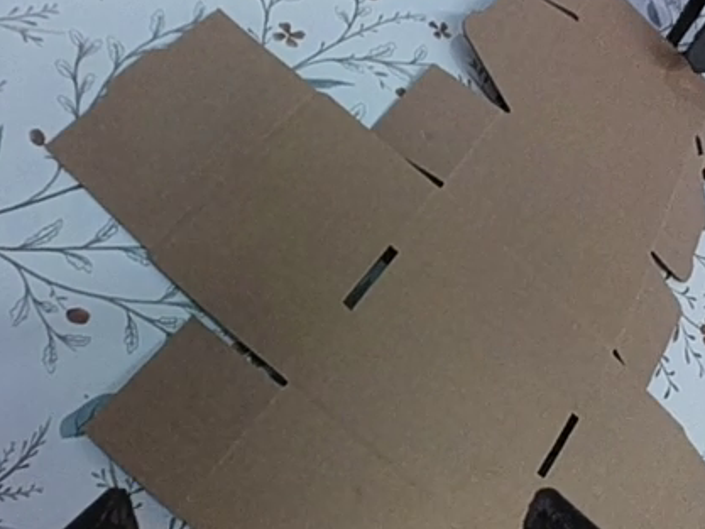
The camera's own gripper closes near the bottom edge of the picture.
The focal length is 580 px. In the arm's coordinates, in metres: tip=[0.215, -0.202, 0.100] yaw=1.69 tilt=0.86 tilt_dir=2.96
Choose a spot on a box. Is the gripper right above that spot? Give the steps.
Box: at (438, 281)
Spot straight below the gripper: (237, 487)
Error right in the image ≈ 0.079 m
Error up in the image ≈ 0.080 m
Image right, in the arm's axes = (cos(yaw), sin(yaw)) = (cos(1.69), sin(1.69)) = (-0.119, 0.993)
Image up, in the arm's axes = (-sin(yaw), cos(yaw)) = (-0.993, -0.119)
Move = error right · image right + error up · image up = 0.079 · (-0.119, 0.993) + 0.080 · (-0.993, -0.119) = (-0.089, 0.069) m
Target = tip + move = (0.215, -0.202) + (-0.089, 0.069) = (0.126, -0.133) m
Length of the move = √((-0.089)² + 0.069²) = 0.113 m
Lined up (within 0.02 m)? 0.113 ≥ 0.02, so no
